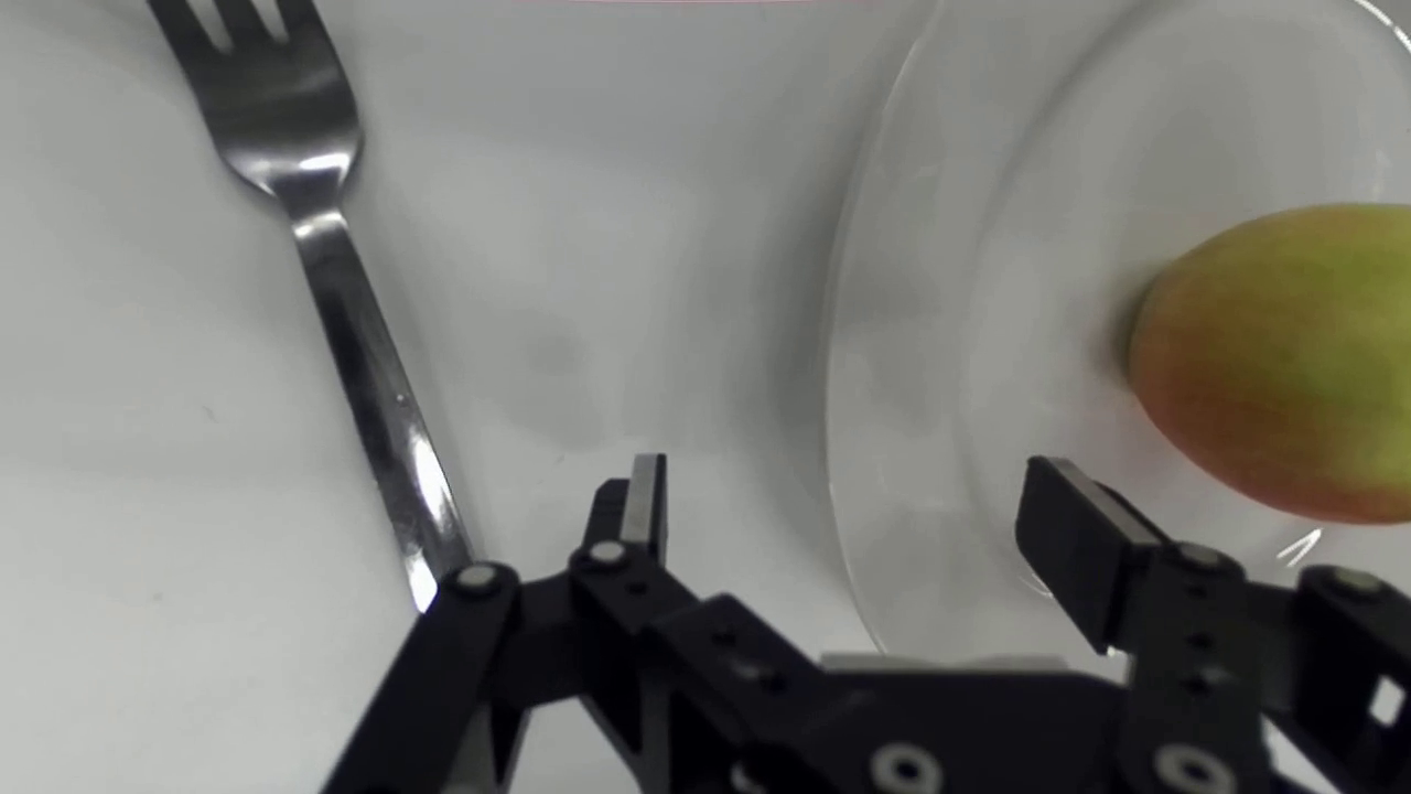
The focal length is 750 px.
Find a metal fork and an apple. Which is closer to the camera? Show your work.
Metal fork: pixel (271, 89), depth ≈ 13.4 cm
Apple: pixel (1271, 332), depth ≈ 15.7 cm
Compare the depths: 13.4 < 15.7
Closer: metal fork
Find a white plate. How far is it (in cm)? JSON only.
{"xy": [1105, 125], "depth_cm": 18.2}
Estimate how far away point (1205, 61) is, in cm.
18.6
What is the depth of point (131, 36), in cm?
12.9
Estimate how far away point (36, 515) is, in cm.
14.3
